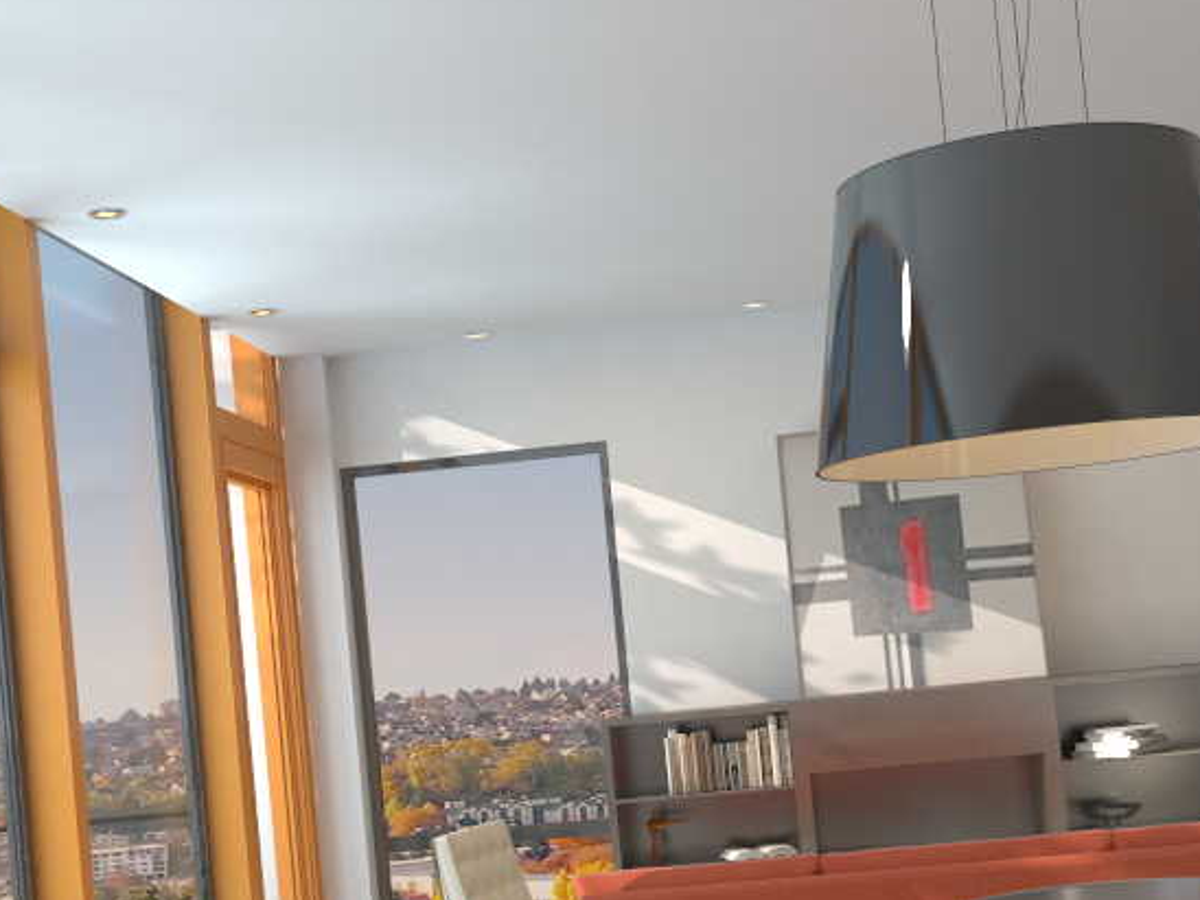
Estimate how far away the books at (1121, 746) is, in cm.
927.5
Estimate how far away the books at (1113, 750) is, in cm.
927.4
